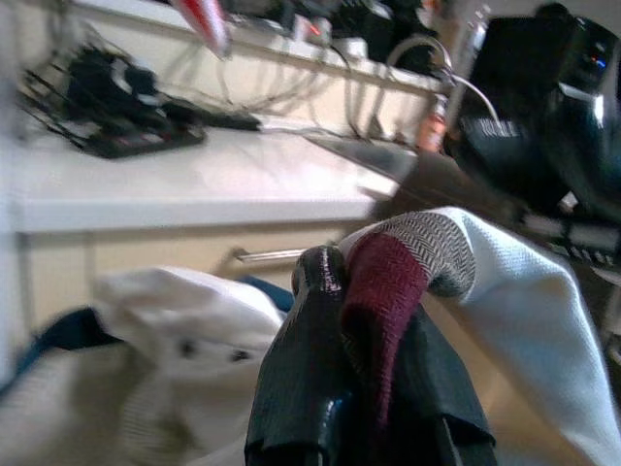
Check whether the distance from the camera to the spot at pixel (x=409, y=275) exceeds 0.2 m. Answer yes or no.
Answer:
No
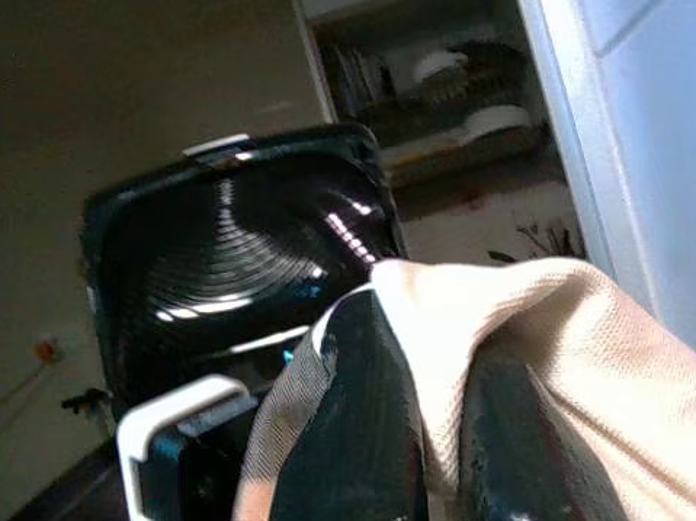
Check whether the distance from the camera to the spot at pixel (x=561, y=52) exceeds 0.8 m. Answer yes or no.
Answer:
No
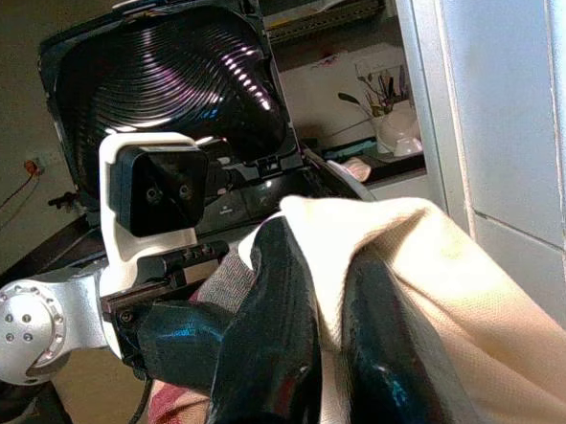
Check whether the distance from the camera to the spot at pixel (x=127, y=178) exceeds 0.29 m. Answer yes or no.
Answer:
No
